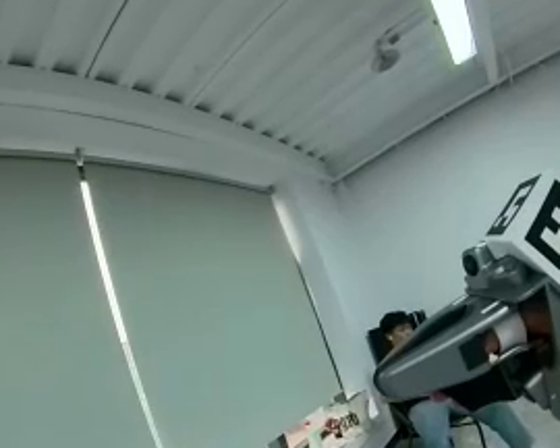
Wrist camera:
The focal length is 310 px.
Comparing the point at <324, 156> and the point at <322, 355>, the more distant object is the point at <324, 156>.
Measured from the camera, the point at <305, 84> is 2.7 metres away.
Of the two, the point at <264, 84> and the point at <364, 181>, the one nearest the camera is the point at <264, 84>.
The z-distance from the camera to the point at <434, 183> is 3.4 metres.
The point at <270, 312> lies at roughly 2.3 metres from the camera.
